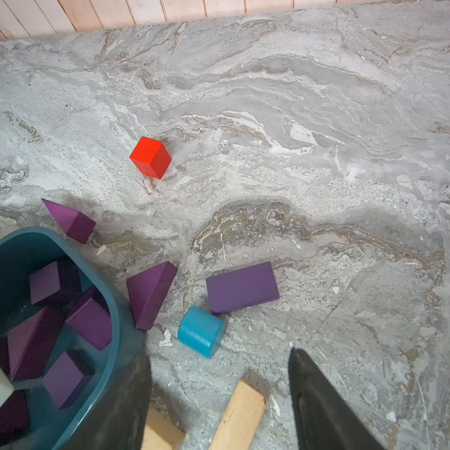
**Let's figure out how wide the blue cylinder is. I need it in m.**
0.035 m

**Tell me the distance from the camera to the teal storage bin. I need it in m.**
0.193 m

